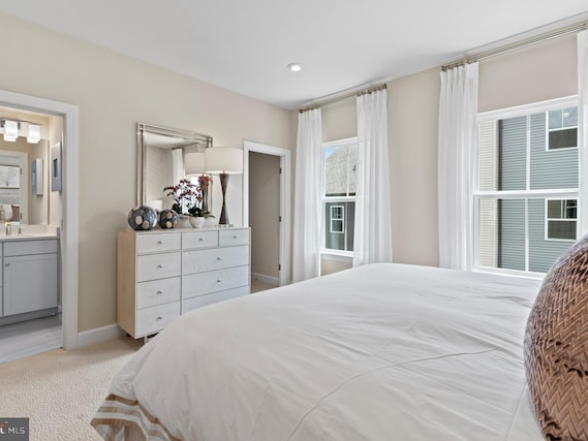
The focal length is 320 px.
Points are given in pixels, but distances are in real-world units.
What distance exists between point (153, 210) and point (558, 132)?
3.69 m

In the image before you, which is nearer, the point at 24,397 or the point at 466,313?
the point at 466,313

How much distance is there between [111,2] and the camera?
2.27 m

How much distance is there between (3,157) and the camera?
3.68m

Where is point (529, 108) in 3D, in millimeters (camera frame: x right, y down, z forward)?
(2046, -970, 2794)

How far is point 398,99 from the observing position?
357 cm

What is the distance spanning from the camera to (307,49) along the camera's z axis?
9.72ft

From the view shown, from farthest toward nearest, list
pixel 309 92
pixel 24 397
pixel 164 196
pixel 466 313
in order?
pixel 309 92, pixel 164 196, pixel 24 397, pixel 466 313

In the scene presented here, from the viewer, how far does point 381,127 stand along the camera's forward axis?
3.62 meters

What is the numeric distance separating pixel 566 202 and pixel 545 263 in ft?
1.89

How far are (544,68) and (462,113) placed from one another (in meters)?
0.66

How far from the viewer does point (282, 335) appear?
1064mm

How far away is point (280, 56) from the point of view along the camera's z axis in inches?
122

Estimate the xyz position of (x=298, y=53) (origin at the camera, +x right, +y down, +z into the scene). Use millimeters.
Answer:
(38, -1604, 3038)

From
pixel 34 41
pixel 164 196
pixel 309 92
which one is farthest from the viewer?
pixel 309 92

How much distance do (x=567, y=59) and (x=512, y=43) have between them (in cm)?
44

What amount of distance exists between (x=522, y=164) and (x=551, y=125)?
38 cm

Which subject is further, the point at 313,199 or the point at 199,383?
the point at 313,199

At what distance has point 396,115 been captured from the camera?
3588 millimetres

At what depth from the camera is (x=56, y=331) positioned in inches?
126

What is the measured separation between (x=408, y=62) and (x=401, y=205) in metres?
1.47

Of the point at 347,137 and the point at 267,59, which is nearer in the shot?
the point at 267,59

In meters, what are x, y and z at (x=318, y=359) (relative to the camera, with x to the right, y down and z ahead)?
(0.07, 0.40, 0.90)
